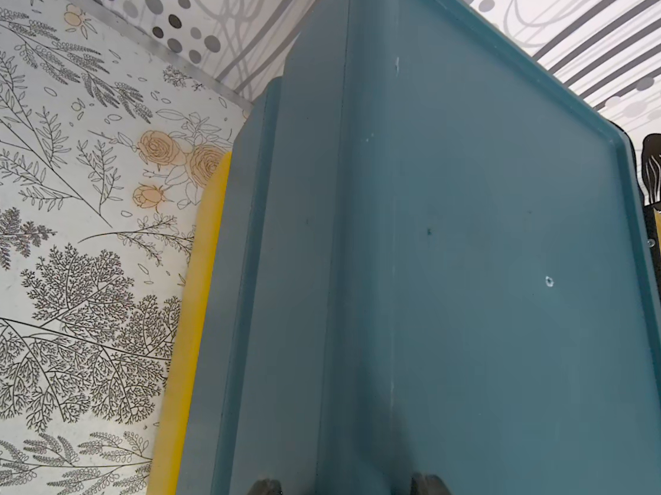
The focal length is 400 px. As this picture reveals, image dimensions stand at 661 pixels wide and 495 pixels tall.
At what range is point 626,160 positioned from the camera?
219mm

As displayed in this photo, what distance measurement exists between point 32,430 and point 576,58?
0.45 meters

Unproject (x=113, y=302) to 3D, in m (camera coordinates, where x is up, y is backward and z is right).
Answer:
(-0.035, -0.267, -0.145)

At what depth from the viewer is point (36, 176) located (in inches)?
10.36

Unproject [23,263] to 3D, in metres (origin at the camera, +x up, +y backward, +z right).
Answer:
(-0.010, -0.247, -0.187)

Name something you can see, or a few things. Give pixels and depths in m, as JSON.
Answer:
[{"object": "dark teal-blue three-drawer chest", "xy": [502, 281], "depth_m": 0.140}]

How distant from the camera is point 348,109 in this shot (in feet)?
0.40

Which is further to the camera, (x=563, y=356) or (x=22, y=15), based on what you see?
(x=22, y=15)

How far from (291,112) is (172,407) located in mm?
177

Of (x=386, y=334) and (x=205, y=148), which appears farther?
(x=205, y=148)

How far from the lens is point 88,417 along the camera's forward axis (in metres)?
0.24

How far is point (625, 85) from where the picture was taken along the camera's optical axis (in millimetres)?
324

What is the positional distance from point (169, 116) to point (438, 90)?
0.808ft

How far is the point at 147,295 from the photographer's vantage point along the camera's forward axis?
0.918 ft

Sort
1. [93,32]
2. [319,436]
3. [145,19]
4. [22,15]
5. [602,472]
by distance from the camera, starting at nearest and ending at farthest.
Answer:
[319,436], [602,472], [22,15], [93,32], [145,19]

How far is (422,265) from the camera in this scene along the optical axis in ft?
0.39

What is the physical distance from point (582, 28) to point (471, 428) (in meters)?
0.31

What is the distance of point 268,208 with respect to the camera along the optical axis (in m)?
0.17
